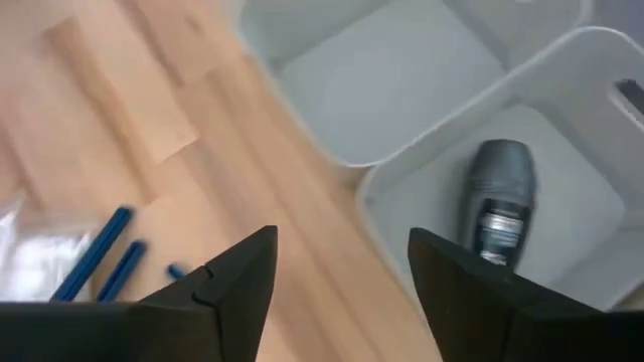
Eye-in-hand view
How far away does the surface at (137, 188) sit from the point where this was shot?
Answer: 25.5 centimetres.
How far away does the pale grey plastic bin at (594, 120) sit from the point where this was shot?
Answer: 22.8 centimetres.
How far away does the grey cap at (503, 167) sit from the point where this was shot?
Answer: 21.2 centimetres.
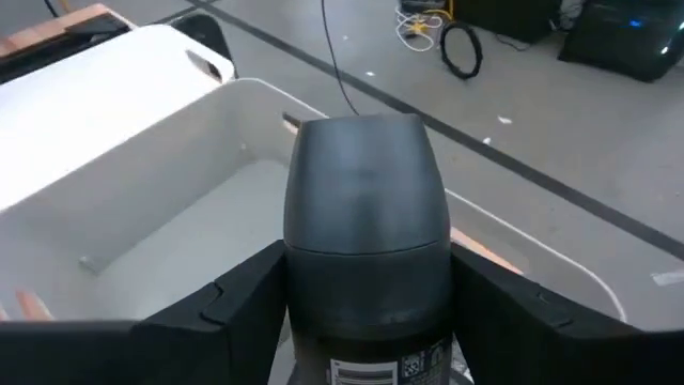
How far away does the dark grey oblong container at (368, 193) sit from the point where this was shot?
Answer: 8.2 centimetres.
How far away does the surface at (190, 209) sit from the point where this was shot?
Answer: 27.3 centimetres.
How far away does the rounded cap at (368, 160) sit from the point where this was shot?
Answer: 8.4 centimetres.
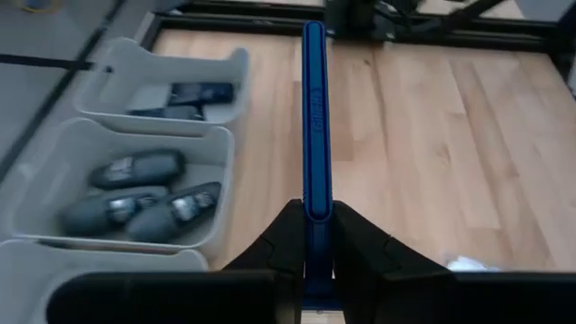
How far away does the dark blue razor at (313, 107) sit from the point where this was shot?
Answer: 10.8 centimetres.
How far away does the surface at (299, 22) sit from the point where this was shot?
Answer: 54.9 centimetres.
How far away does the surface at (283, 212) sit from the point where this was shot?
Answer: 9.3 centimetres.
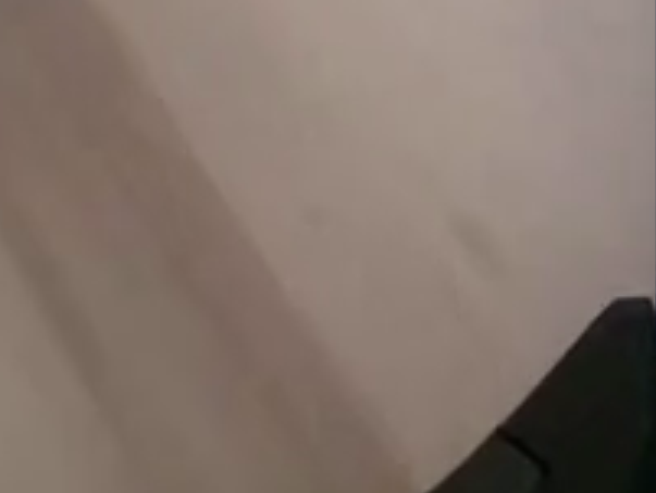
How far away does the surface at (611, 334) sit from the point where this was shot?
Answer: 9.3 centimetres.
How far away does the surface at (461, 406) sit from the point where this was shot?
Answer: 13.3 centimetres.
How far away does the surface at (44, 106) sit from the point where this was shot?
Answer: 15.9 centimetres.
